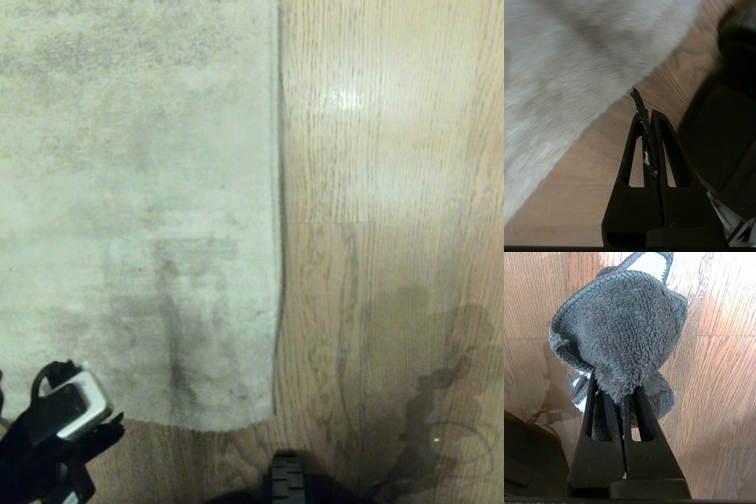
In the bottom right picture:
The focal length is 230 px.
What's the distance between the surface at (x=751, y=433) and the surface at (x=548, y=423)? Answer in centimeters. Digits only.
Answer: 51.4
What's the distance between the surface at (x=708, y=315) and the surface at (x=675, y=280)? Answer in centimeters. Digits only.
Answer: 9.7
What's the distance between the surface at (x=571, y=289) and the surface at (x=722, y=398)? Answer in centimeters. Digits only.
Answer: 41.2
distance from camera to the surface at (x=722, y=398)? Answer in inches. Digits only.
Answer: 22.1
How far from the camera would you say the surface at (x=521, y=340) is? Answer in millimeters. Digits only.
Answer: 428
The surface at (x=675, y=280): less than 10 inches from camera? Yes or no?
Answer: no
